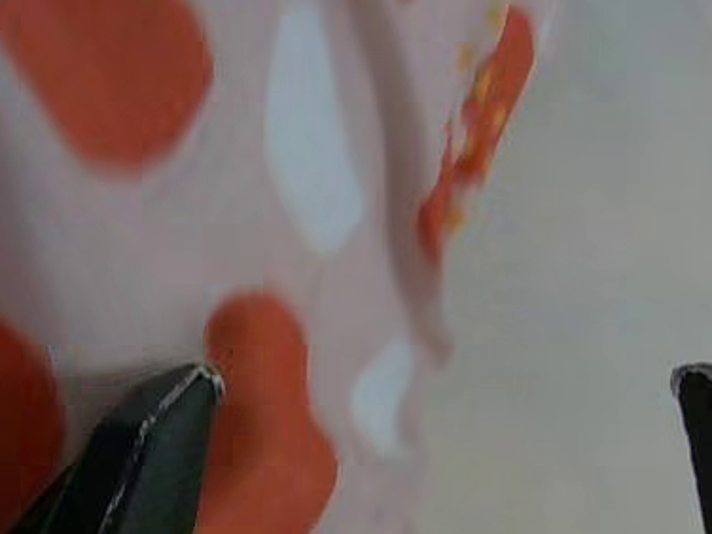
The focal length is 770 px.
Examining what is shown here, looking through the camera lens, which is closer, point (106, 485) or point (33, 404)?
point (106, 485)

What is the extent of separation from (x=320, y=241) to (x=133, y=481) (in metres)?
0.08

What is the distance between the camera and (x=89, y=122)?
105mm

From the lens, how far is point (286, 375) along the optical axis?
14.1cm

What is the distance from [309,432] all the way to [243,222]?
0.04 meters

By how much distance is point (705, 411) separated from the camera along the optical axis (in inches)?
4.10

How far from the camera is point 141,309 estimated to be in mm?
112

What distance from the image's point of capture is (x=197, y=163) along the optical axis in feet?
0.40

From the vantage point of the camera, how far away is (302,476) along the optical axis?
0.474 feet

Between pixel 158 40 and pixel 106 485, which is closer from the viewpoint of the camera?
pixel 106 485

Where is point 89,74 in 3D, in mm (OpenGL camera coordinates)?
(-35, 25, -105)

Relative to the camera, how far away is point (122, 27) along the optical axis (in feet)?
0.36

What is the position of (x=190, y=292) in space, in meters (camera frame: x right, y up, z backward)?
(-0.026, -0.004, -0.120)

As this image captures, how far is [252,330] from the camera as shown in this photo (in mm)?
132

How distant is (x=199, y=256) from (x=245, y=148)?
21 millimetres

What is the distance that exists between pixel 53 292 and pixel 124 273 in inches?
0.41

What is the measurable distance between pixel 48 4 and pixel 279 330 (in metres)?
0.06

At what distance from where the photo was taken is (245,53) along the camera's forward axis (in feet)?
0.42

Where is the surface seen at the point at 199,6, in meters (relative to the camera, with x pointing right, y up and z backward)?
(-0.024, 0.039, -0.120)

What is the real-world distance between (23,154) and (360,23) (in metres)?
0.09
